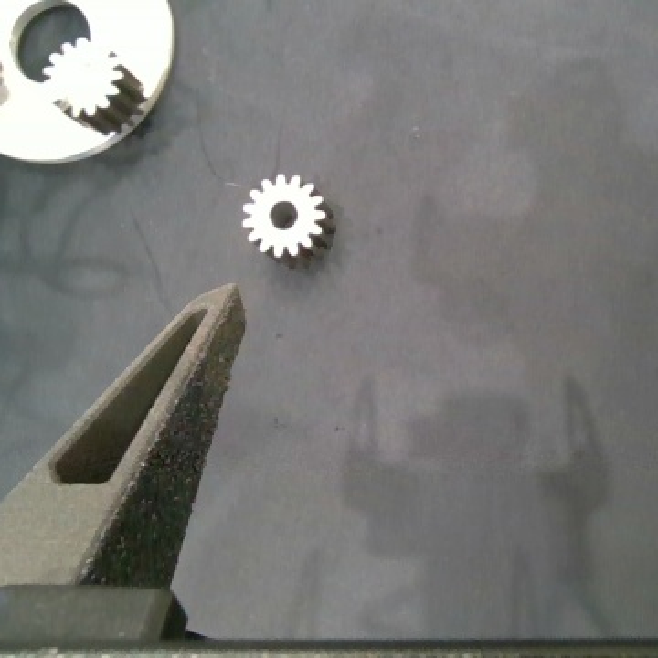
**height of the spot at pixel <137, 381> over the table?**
0.216 m

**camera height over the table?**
0.308 m

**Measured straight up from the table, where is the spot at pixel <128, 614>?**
0.248 m

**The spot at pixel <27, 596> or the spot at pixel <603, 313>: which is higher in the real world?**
the spot at pixel <27, 596>

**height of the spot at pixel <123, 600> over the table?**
0.246 m

